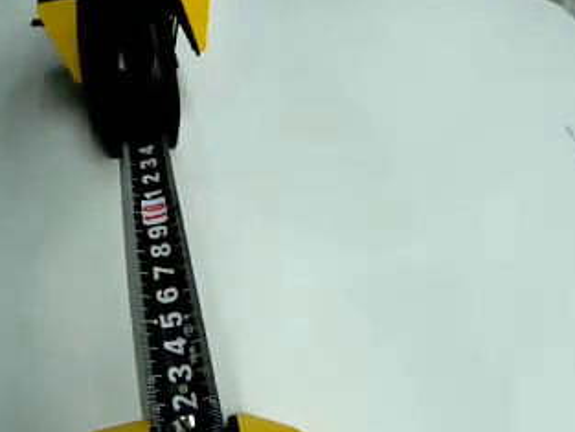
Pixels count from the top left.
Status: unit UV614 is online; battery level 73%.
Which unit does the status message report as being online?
UV614
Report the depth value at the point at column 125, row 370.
0.128 m
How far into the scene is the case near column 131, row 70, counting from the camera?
0.164 m
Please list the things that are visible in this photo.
Tape measure, yellow gripper parts, pale surface
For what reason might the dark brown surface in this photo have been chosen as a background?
The surface is whitish, not dark brown.
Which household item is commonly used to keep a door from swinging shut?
A doorstop
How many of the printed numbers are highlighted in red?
One printed number is highlighted in red.
